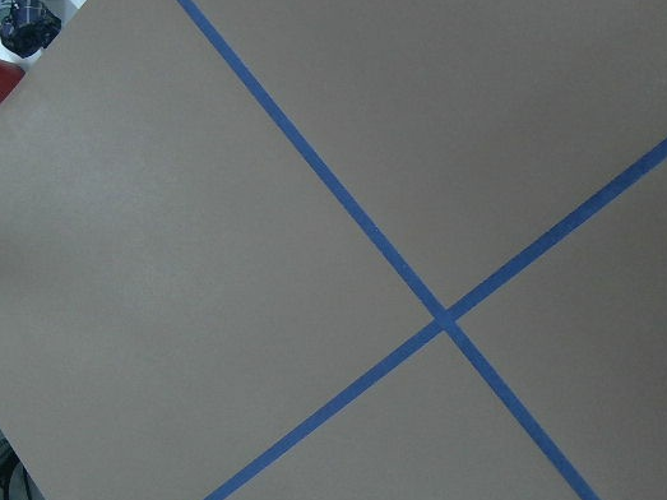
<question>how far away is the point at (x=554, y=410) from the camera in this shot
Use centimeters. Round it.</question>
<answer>41</answer>
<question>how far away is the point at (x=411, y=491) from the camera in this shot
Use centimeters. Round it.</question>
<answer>44</answer>
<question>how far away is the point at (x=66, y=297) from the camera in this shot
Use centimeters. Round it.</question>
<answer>53</answer>
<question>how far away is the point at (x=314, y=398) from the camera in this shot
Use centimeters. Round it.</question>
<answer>46</answer>
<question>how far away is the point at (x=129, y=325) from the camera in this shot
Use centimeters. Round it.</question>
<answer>51</answer>
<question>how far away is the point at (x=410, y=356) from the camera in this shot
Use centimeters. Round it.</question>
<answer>44</answer>
